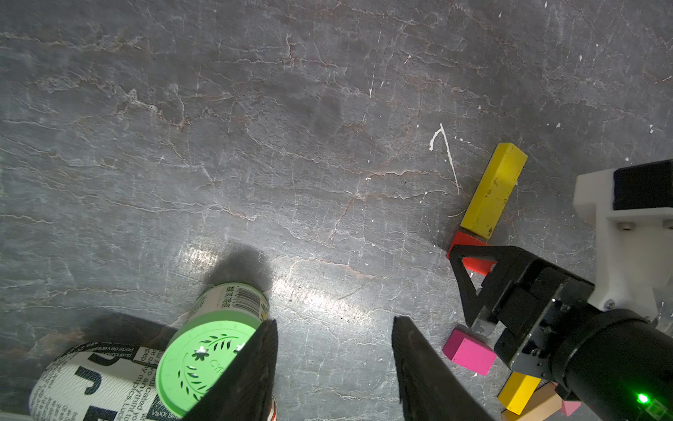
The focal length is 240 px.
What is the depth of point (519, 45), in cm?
23.0
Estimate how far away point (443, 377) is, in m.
0.064
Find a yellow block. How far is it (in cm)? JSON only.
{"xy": [508, 160], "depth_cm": 23.0}
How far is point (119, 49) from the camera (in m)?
0.149
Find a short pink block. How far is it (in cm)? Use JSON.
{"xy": [466, 351], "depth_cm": 25.5}
